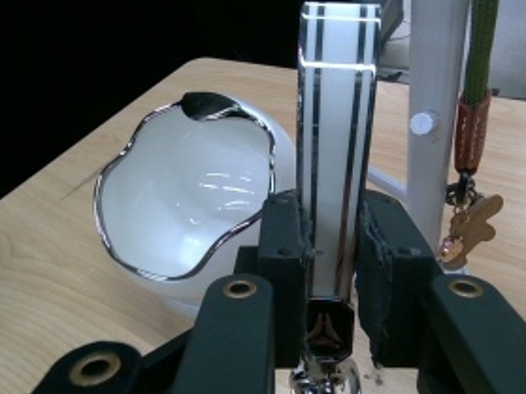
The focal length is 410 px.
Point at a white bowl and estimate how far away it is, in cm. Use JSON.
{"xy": [180, 204], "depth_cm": 31.0}
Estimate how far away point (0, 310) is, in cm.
31.8
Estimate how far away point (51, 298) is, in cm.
31.7
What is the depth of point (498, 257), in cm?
27.5
